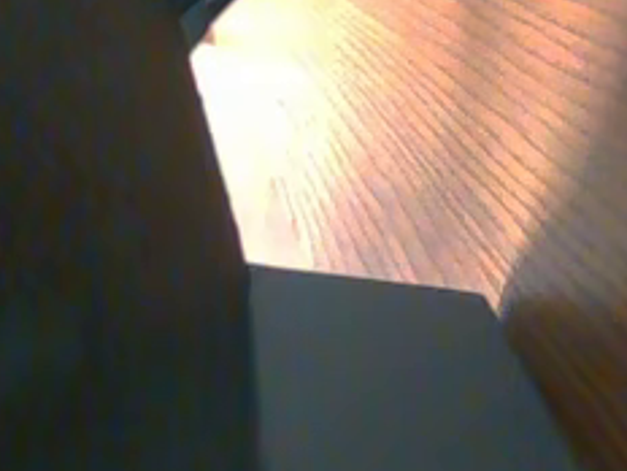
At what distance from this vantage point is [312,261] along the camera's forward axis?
0.49m

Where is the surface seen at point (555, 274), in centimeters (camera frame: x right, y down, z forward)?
(6.8, 1.1, 24.8)

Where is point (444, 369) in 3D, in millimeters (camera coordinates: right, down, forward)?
(37, 37, 244)

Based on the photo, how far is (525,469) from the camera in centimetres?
21.2

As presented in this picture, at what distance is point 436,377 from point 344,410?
0.03 m

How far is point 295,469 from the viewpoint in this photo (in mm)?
194

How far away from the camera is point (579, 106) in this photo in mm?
244

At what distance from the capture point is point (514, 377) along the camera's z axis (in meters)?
0.25

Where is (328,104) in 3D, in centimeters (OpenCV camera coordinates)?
(0.8, -7.1, 48.1)

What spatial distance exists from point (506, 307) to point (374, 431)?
81mm

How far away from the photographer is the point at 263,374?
0.722 feet

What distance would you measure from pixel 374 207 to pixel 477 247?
0.11 m

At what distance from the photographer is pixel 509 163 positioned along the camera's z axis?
11.05 inches

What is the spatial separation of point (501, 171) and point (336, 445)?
0.12 m

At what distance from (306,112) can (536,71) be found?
0.27 metres

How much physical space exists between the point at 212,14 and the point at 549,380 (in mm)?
137

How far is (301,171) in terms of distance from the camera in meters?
0.53

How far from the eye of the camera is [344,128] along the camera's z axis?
1.475 ft
